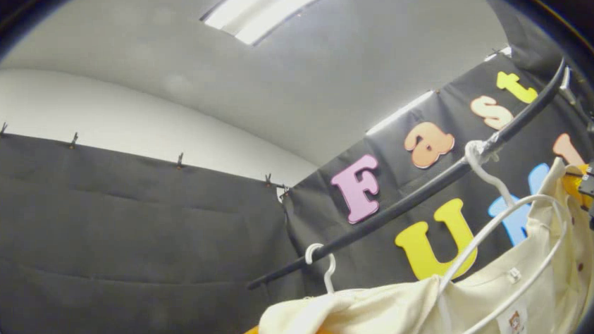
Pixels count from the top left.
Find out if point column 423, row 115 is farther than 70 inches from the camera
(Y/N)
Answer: N.
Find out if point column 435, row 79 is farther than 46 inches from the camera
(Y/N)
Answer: Y.
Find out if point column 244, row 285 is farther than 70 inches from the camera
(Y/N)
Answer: N.
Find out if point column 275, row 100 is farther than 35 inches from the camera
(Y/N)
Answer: Y.
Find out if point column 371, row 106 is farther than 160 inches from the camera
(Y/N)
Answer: N.
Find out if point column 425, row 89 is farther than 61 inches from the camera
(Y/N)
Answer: Y.
